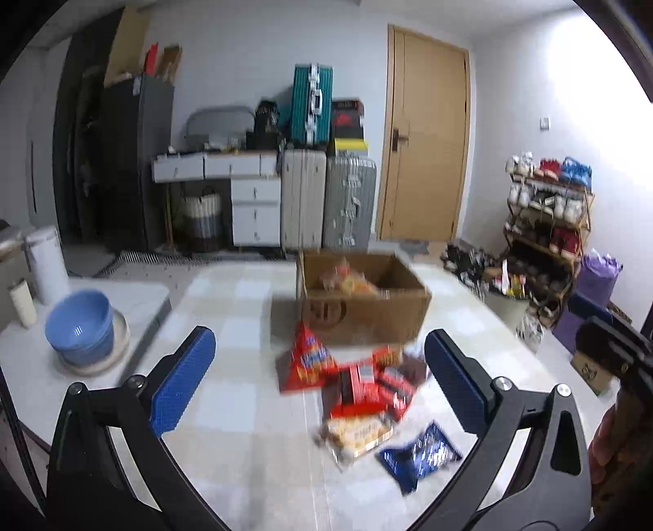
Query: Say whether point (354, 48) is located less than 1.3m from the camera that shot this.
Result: nope
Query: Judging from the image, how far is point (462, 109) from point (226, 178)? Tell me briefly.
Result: ~3.07m
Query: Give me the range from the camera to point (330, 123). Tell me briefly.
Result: About 2.15m.
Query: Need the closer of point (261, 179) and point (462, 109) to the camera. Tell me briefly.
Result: Should be point (261, 179).
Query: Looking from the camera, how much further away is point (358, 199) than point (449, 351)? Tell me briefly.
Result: Approximately 2.18m.
